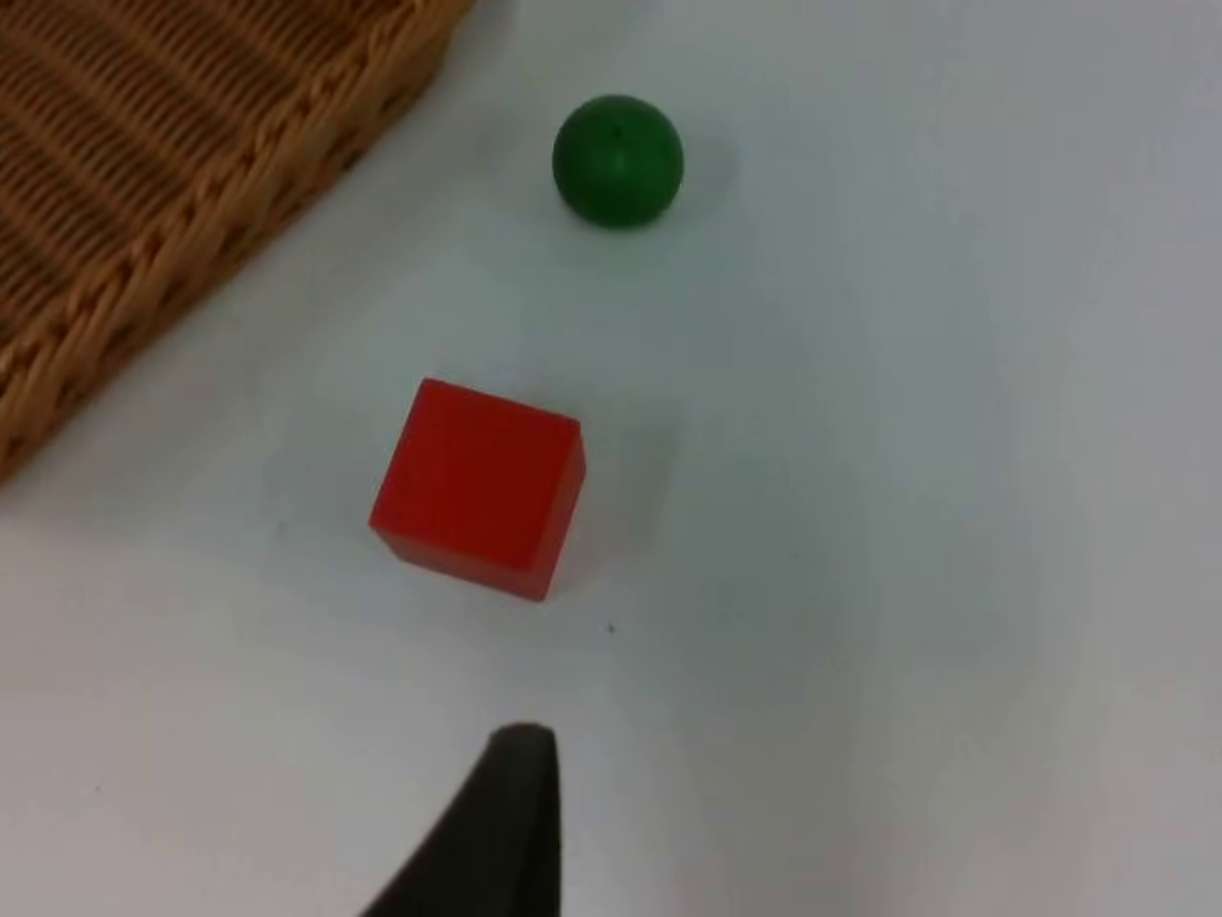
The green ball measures 0.044 meters across.
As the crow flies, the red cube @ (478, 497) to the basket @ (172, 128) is 0.189 meters.
